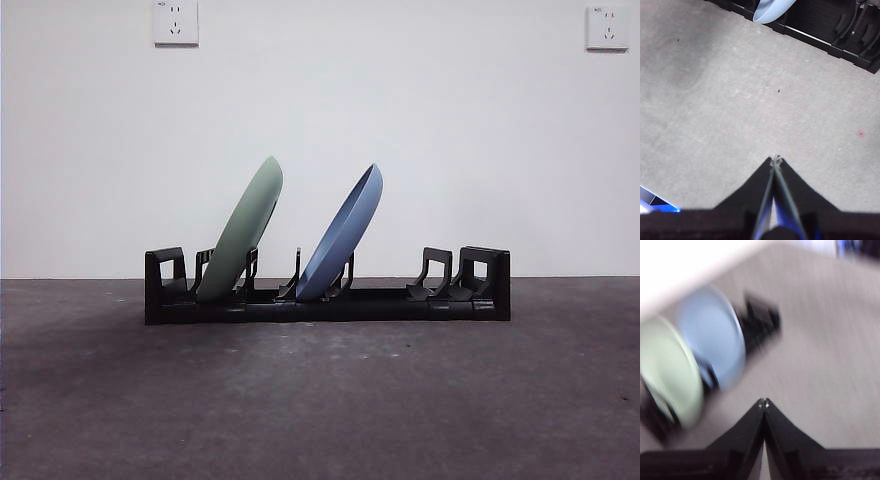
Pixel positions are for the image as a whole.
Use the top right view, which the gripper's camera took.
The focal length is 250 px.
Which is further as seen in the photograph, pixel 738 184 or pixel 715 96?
pixel 715 96

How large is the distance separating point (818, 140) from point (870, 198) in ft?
0.41

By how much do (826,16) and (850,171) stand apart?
0.934 ft

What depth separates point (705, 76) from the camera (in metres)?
0.46

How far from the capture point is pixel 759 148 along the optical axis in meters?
0.43

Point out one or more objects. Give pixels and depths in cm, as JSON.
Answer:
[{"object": "rack", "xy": [839, 21], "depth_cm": 44.5}]

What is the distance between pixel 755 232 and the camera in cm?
7.8

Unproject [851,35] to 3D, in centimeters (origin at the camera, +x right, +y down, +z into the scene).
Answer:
(14.1, -13.1, 37.7)

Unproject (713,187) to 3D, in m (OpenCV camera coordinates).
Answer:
(-0.077, 0.112, 0.426)

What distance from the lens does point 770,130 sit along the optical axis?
43.3 cm

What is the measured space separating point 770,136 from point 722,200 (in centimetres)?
13.0

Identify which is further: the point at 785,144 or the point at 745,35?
the point at 745,35

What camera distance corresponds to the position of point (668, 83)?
468 millimetres

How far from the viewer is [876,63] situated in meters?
0.40

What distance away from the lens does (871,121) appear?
41.8cm

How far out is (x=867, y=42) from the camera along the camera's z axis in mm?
425

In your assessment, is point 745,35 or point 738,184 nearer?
point 738,184

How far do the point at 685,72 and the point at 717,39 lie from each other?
87mm
